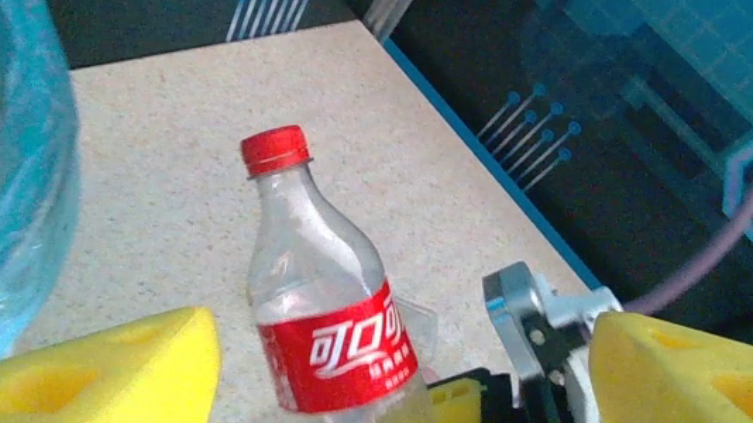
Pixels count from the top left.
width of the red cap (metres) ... 0.018
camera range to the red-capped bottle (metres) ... 0.237
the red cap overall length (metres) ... 0.028
